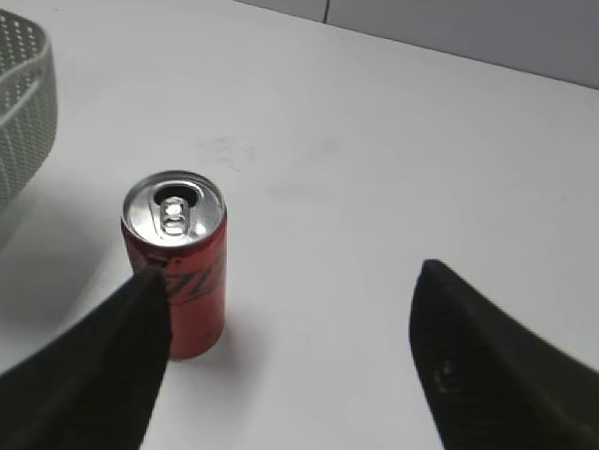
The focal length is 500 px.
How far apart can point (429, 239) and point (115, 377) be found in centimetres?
37.2

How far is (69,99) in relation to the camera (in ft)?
1.681

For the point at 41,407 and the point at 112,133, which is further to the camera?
the point at 112,133

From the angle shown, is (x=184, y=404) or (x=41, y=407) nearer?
(x=41, y=407)

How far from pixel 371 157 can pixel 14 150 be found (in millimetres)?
309

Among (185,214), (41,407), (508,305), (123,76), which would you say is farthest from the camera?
(123,76)

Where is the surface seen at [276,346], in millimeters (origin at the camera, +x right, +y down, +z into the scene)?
(-16, 85, 356)

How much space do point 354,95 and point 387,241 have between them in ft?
0.679

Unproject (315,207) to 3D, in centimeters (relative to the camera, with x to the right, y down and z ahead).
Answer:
(1.5, -1.6, 44.5)

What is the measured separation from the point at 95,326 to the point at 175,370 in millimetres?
266

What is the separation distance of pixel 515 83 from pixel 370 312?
1.241ft

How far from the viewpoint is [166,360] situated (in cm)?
11.9

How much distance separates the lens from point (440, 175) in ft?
1.589

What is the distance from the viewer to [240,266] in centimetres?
39.8

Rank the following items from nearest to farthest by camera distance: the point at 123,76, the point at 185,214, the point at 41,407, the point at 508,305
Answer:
the point at 41,407
the point at 185,214
the point at 508,305
the point at 123,76

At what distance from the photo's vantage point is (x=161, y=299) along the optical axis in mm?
111

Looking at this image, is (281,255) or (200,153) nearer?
(281,255)

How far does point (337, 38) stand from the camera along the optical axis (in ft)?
2.072

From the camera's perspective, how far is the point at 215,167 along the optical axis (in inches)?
18.34

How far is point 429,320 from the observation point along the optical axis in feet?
0.361

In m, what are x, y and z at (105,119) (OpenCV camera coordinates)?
(-0.192, -0.104, 0.497)

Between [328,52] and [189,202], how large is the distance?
40.7 cm

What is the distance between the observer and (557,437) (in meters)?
0.065
